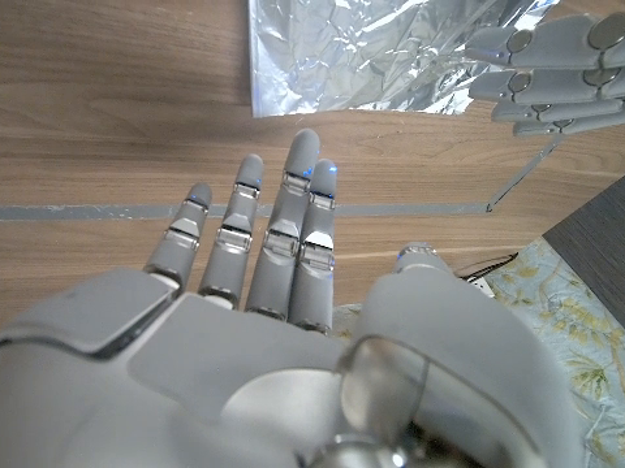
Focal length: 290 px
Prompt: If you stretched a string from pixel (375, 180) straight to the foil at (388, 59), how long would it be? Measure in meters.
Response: around 0.13 m

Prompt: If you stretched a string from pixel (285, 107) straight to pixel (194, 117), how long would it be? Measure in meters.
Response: around 0.07 m

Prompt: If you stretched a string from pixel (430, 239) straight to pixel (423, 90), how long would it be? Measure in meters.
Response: around 0.26 m

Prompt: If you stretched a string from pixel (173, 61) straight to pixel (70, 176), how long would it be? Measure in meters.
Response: around 0.13 m

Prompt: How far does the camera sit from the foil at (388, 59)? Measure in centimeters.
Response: around 22 cm

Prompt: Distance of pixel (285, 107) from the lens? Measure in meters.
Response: around 0.22 m

